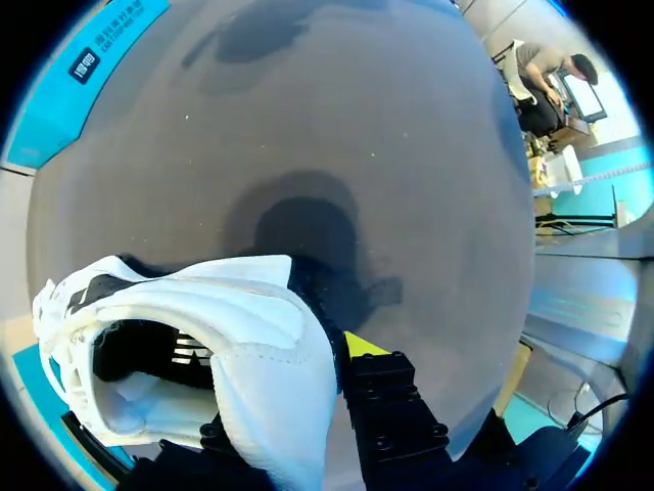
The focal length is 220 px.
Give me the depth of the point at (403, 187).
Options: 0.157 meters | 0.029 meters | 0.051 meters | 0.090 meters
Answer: 0.157 meters
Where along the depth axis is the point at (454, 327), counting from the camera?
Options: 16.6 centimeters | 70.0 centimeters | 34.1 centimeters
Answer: 16.6 centimeters
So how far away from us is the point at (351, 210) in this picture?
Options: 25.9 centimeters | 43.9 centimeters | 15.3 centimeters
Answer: 15.3 centimeters
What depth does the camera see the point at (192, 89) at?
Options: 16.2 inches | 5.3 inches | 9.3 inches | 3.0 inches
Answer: 5.3 inches
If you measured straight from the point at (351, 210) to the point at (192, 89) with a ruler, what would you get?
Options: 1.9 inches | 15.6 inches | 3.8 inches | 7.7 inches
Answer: 7.7 inches
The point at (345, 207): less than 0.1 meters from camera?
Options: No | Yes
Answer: No
